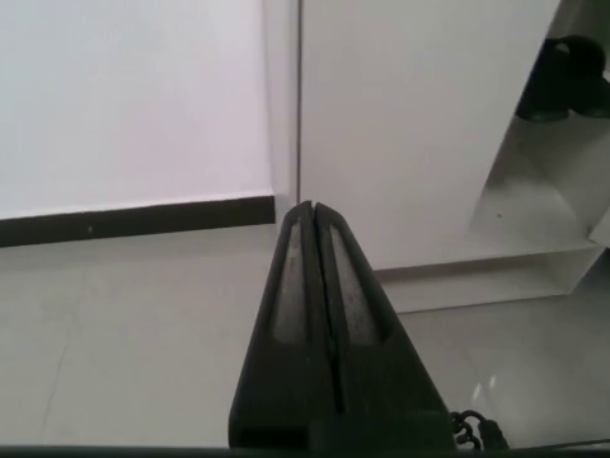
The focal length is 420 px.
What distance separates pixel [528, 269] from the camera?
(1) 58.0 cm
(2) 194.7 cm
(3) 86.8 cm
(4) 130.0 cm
3
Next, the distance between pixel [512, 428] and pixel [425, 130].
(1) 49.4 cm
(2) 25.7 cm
1
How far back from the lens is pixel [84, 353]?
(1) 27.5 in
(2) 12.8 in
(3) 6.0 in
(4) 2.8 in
1
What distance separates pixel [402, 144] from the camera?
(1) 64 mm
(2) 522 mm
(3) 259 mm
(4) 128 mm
2
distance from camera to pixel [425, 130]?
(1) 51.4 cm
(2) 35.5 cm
1
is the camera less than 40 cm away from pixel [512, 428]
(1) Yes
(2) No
2
